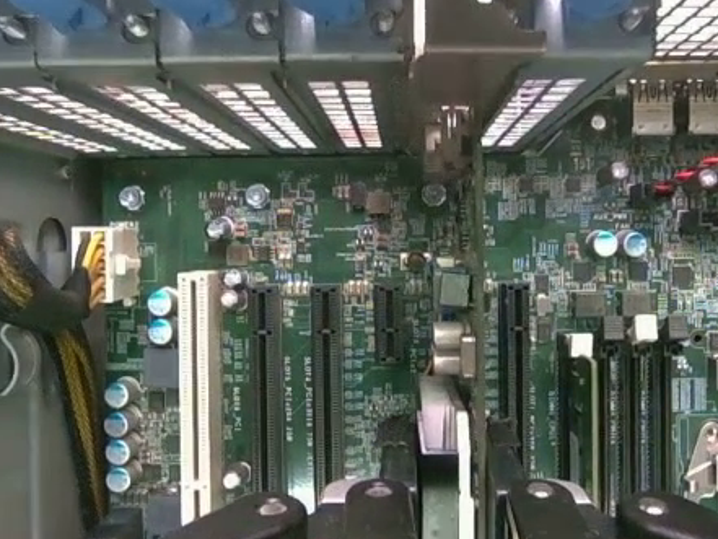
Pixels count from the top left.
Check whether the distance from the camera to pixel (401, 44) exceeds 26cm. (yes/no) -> no
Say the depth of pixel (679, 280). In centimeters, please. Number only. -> 20.6
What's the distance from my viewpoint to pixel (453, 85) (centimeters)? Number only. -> 11.8
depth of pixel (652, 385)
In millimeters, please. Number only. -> 205
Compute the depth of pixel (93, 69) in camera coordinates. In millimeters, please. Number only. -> 111
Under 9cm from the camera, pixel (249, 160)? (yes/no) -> no
